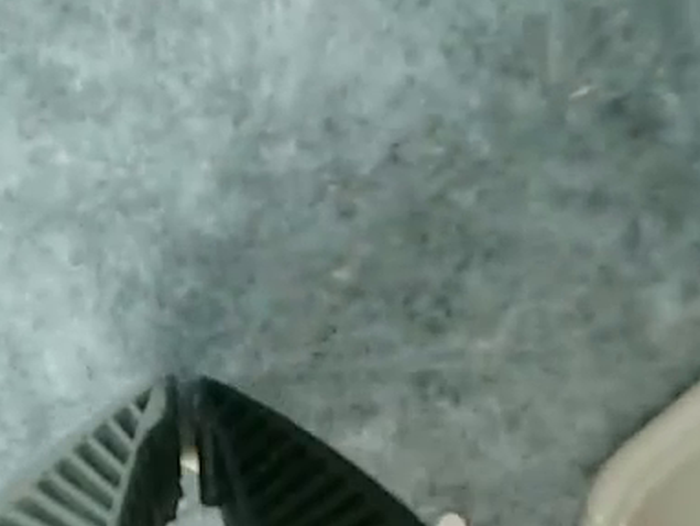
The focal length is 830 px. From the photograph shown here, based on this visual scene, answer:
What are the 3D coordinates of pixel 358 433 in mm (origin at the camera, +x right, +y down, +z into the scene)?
(1, 30, 147)

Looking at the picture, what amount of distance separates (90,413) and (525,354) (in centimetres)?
7.5

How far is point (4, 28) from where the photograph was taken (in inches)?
4.49

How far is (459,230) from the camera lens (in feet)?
0.441

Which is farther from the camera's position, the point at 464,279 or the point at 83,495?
the point at 464,279

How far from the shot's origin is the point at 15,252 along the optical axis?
0.126 metres

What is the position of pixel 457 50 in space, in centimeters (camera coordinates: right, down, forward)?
(1.5, -3.0, 12.4)

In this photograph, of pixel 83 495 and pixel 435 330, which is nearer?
pixel 83 495

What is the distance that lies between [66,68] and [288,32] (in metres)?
0.032

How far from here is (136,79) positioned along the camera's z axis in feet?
0.392

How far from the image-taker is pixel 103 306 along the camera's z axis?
0.132 m

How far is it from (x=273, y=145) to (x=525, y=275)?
0.046 meters

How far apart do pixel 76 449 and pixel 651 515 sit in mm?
96

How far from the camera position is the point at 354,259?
0.134 meters

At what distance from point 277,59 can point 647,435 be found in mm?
88

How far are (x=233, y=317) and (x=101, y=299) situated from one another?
0.071ft

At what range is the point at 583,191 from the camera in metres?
0.134

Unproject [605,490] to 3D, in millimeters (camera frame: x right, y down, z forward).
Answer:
(44, 40, 151)

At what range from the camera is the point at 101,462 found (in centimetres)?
10.3

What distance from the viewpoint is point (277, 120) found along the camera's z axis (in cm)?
12.4
